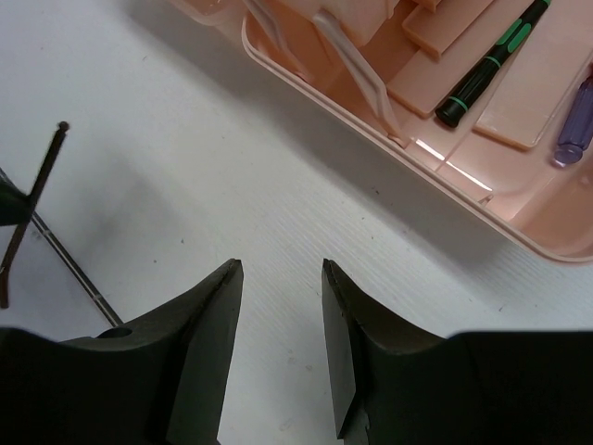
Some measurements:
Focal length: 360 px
> Need to know the nearer one: the dark-handled precision screwdriver @ (486, 65) or the surface at (341, 32).
the surface at (341, 32)
> Need to know the nearer one: the surface at (433, 194) or the surface at (44, 307).
the surface at (433, 194)
> Need to know the nearer one: the surface at (249, 123) or the surface at (436, 283).
the surface at (436, 283)
> Need to know the nearer one: the surface at (94, 155) or the surface at (549, 184).
the surface at (549, 184)
> Estimate the true distance between the surface at (433, 194) and the dark-handled precision screwdriver @ (486, 65). I need it in cm. Say it as you would aloud.
ten centimetres
> Estimate how far the surface at (94, 155) lies from the surface at (436, 283) in the physical scene. I need it in cm. Say it as you would aloud.
thirty-four centimetres
